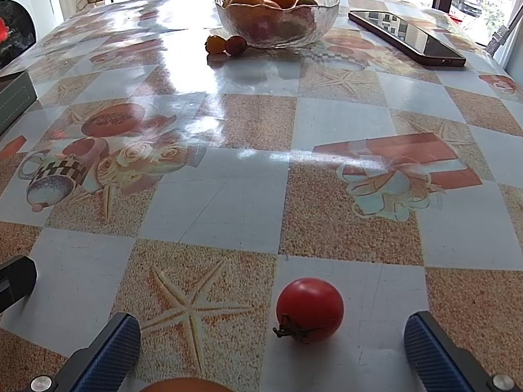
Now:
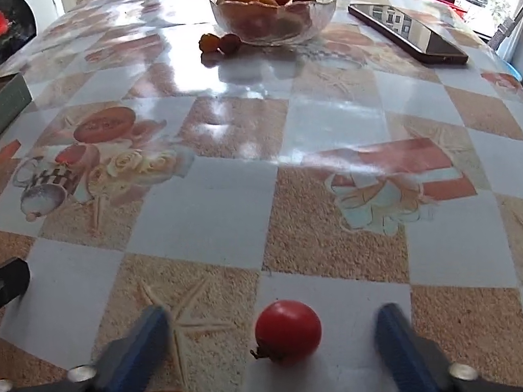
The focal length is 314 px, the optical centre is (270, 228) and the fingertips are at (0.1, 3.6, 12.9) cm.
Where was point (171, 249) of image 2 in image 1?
[185, 234]
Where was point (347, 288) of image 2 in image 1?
[363, 270]
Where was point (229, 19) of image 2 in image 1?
[235, 21]
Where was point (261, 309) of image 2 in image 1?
[281, 289]
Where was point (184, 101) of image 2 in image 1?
[193, 98]
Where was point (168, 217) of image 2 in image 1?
[181, 204]
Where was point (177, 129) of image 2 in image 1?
[187, 123]
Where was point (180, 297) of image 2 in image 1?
[195, 282]
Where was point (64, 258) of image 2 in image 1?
[73, 246]
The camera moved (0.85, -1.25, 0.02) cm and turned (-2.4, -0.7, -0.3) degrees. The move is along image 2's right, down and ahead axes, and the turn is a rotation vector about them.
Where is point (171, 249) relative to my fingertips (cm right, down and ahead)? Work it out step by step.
Same point in image 1: (185, 234)
Lens distortion: small
Without the rotation = (185, 234) rotated by (2.4, 0.7, 0.3) degrees = (189, 220)
Disparity in y = 220 − 249 = -29 px
Pixels from centre = 220 − 228 = -8 px
Depth = (focal length × move down − pixels from centre × move ahead) ÷ disparity = (314 × (-1.25) − (-8) × 0.02) ÷ (-29) = (-392.5 − (-0.16)) ÷ (-29) = -392.34 ÷ (-29) = 13.5 cm
Right of the camera = (x − centre x) × depth ÷ focal length = (171 − 270) × 13.5 ÷ 314 = -4.3 cm
Down from the camera = (y − centre y) × depth ÷ focal length = (249 − 228) × 13.5 ÷ 314 = 0.9 cm
From the fingertips = (right, down, depth) − fingertips = (-4.3, 0.9, 13.5) − (0.1, 3.6, 12.9) = (-4.4, -2.7, 0.6) cm
Between the fingers? no
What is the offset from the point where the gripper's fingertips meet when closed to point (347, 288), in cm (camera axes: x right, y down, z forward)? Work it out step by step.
Same point in image 1: (363, 270)
Lens distortion: small
Without the rotation = (363, 270) rotated by (2.4, 0.7, 0.3) degrees = (367, 257)
Disparity in y = 257 − 288 = -31 px
Pixels from centre = 257 − 228 = 29 px
Depth = (focal length × move down − pixels from centre × move ahead) ÷ disparity = (314 × (-1.25) − 29 × 0.02) ÷ (-31) = (-392.5 − 0.58) ÷ (-31) = -393.08 ÷ (-31) = 12.7 cm
Right of the camera = (x − centre x) × depth ÷ focal length = (347 − 270) × 12.7 ÷ 314 = 3.1 cm
Down from the camera = (y − centre y) × depth ÷ focal length = (288 − 228) × 12.7 ÷ 314 = 2.4 cm
From the fingertips = (right, down, depth) − fingertips = (3.1, 2.4, 12.7) − (0.1, 3.6, 12.9) = (3.0, -1.2, -0.2) cm
Between the fingers? maybe
